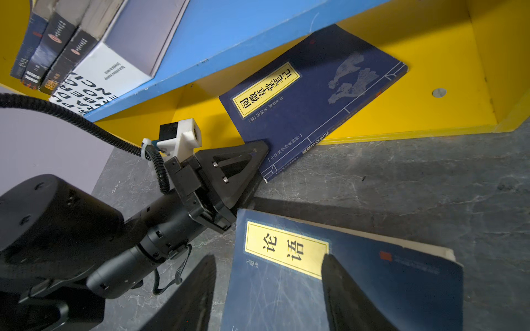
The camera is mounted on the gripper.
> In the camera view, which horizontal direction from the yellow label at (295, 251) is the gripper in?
left
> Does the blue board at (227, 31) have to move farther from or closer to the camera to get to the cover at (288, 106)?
farther
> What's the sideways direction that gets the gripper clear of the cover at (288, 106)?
left
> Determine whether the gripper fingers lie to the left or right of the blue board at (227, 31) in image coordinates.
right
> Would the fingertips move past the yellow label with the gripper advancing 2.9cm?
no
